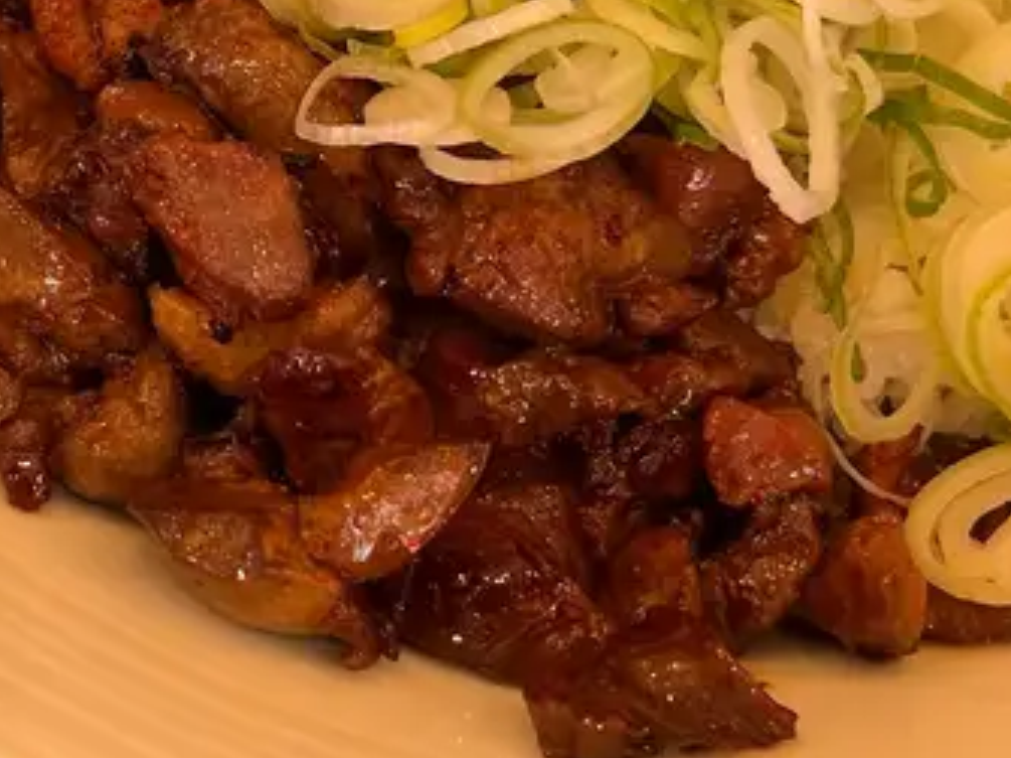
Please tell me the depth of the charred meat piece at (309, 539) as seen from the camera. (in cm) Format: JSON
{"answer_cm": 38.0}
The stir-fried meat at (351, 321) — depth, in cm? Format: JSON
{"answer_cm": 40.4}
Tell me the distance from the camera to the spot at pixel (680, 215). (in cm) Format: JSON
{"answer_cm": 40.9}
In this picture, how far from the camera is the spot at pixel (466, 176), in cm? Format: JSON
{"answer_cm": 40.5}
